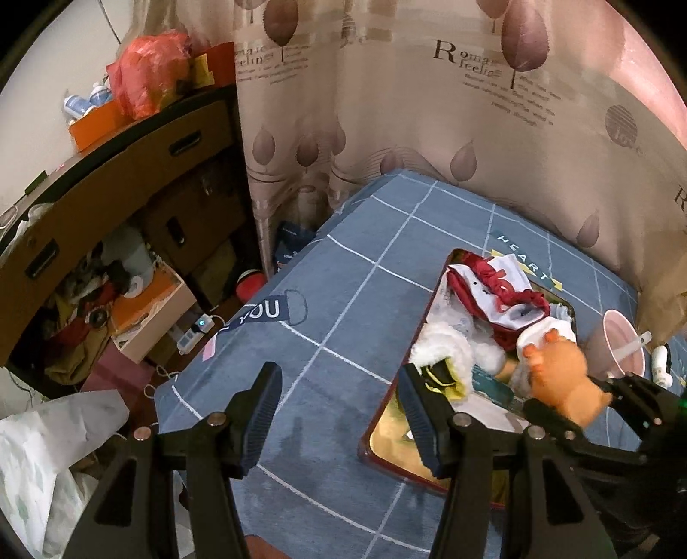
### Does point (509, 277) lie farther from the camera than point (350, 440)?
yes

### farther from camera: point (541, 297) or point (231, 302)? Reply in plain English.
Probably point (231, 302).

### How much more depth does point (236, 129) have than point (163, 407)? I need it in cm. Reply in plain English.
Approximately 36.1 centimeters.

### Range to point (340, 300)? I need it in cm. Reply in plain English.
It's roughly 28.4 centimeters from the lens.

